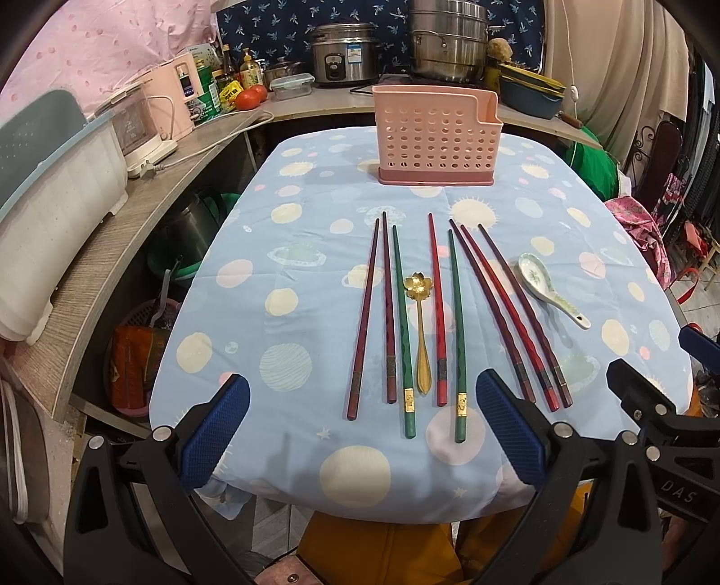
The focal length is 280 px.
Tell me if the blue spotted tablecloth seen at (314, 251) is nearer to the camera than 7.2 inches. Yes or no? No.
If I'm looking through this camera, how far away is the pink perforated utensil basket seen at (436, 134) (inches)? About 12.8 inches.
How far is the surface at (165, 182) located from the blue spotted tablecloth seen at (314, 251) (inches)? About 12.8 inches.
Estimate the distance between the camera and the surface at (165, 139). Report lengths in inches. About 20.6 inches.
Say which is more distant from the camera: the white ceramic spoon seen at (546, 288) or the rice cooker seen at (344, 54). The rice cooker.
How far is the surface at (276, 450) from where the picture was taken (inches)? About 7.3 inches.
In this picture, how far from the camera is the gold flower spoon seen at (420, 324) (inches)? About 9.7 inches.
